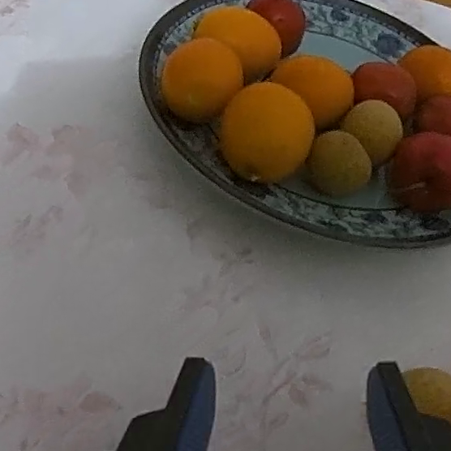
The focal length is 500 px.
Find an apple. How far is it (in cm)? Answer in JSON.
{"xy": [431, 169], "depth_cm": 17.5}
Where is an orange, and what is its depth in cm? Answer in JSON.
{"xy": [268, 129], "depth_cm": 16.2}
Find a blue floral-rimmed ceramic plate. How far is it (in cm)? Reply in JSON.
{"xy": [345, 30], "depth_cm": 25.9}
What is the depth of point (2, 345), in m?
0.129
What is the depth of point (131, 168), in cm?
17.8
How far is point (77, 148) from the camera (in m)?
0.177
